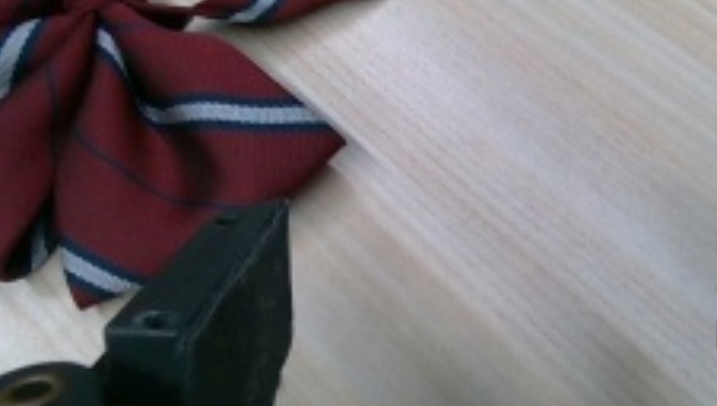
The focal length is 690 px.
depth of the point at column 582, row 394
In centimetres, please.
12.1 centimeters.
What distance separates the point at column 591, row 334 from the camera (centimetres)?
12.5 centimeters.
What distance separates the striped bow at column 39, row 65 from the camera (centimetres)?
14.8 centimeters.
